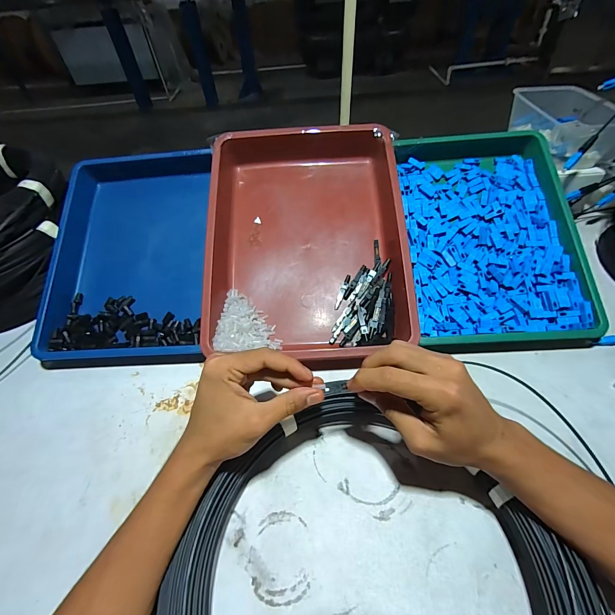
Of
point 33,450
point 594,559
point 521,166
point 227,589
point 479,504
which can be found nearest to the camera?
point 594,559

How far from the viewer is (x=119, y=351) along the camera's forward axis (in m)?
0.412

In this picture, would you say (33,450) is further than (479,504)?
Yes

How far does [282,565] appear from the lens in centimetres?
27.4

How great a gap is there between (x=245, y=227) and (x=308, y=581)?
1.394ft

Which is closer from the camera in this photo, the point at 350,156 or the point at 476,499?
the point at 476,499

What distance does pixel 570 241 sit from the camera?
0.419m

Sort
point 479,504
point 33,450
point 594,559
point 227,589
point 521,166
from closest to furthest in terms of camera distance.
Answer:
point 594,559 → point 227,589 → point 479,504 → point 33,450 → point 521,166

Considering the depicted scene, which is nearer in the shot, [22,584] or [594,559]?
[594,559]

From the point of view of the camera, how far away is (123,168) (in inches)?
19.50

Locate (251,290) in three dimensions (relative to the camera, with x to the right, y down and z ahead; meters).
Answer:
(-0.081, -0.025, 0.455)

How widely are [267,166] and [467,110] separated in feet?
7.171

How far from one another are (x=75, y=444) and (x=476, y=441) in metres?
0.409

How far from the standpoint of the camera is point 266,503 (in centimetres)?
30.6

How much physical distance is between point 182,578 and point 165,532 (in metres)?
0.035

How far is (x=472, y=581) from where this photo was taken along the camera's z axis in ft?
0.852

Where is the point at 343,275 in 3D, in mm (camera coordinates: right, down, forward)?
(51, -46, 454)

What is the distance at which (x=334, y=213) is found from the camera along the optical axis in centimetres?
49.2

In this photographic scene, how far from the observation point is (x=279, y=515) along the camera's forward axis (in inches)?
11.78

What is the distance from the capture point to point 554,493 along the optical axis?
0.229 meters

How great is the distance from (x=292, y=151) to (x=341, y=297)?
0.261 metres

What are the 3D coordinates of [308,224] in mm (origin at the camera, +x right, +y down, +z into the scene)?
(1, -128, 487)

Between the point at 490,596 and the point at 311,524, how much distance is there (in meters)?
0.151
